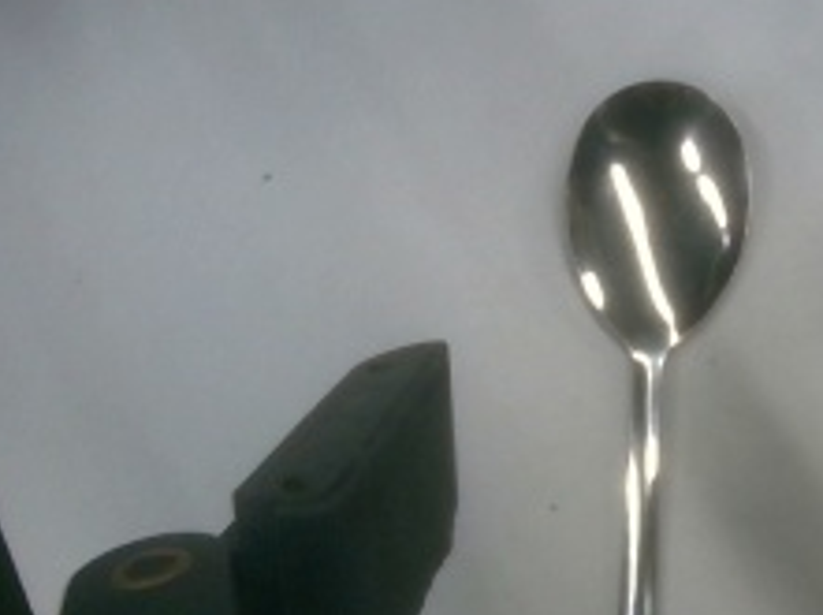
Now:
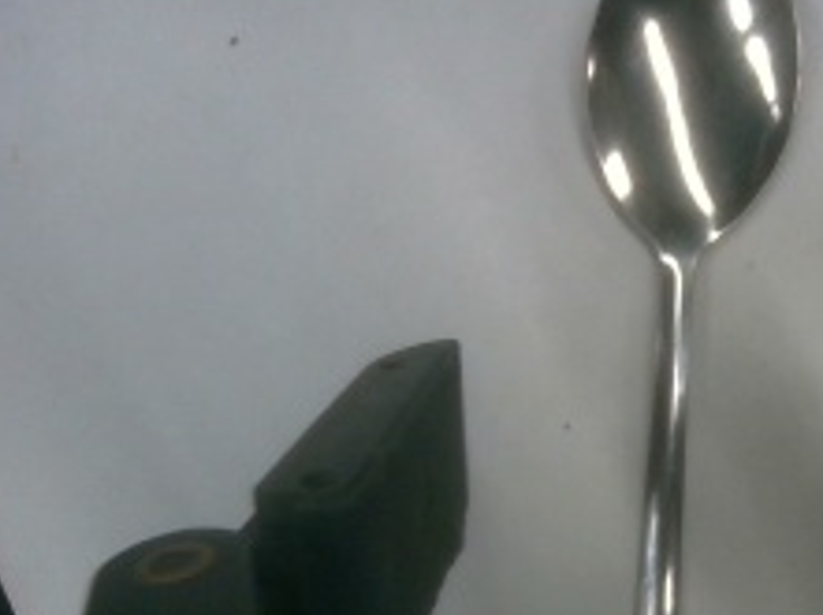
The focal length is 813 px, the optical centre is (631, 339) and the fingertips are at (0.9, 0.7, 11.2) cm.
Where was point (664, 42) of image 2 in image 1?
[629, 178]
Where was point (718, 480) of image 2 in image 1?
[694, 536]
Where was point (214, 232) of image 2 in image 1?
[243, 335]
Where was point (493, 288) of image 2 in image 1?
[488, 385]
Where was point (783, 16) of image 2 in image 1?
[734, 149]
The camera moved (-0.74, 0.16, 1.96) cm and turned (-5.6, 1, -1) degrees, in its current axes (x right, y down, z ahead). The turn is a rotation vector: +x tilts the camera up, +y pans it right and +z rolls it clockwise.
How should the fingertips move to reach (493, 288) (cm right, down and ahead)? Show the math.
In image 1: (488, 385)
Lens distortion: small
Corrected for the turn = (488, 385) rotated by (5.6, -1, 1) degrees = (473, 303)
Disparity in x = 473 − 493 = -20 px
Pixels from centre = 473 − 631 = -158 px
Depth = (focal length × move right − pixels from centre × move ahead) ÷ disparity = (813 × (-0.74) − (-158) × 1.96) ÷ (-20) = (-601.62 − (-309.68)) ÷ (-20) = -291.94 ÷ (-20) = 14.6 cm
Right of the camera = (x − centre x) × depth ÷ focal length = (493 − 631) × 14.6 ÷ 813 = -2.5 cm
Down from the camera = (y − centre y) × depth ÷ focal length = (288 − 339) × 14.6 ÷ 813 = -0.9 cm
From the fingertips = (right, down, depth) − fingertips = (-2.5, -0.9, 14.6) − (0.9, 0.7, 11.2) = (-3.4, -1.6, 3.4) cm
If I closed now, would that point be between the fingertips? no
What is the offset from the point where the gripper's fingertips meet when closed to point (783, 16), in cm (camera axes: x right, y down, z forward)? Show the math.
In image 1: (734, 149)
Lens distortion: small
Corrected for the turn = (734, 149) rotated by (5.6, -1, 1) degrees = (726, 65)
Disparity in x = 726 − 783 = -57 px
Pixels from centre = 726 − 631 = 95 px
Depth = (focal length × move right − pixels from centre × move ahead) ÷ disparity = (813 × (-0.74) − 95 × 1.96) ÷ (-57) = (-601.62 − 186.2) ÷ (-57) = -787.82 ÷ (-57) = 13.8 cm
Right of the camera = (x − centre x) × depth ÷ focal length = (783 − 631) × 13.8 ÷ 813 = 2.6 cm
Down from the camera = (y − centre y) × depth ÷ focal length = (16 − 339) × 13.8 ÷ 813 = -5.5 cm
From the fingertips = (right, down, depth) − fingertips = (2.6, -5.5, 13.8) − (0.9, 0.7, 11.2) = (1.7, -6.2, 2.6) cm
If I closed now, would that point be between the fingertips? no
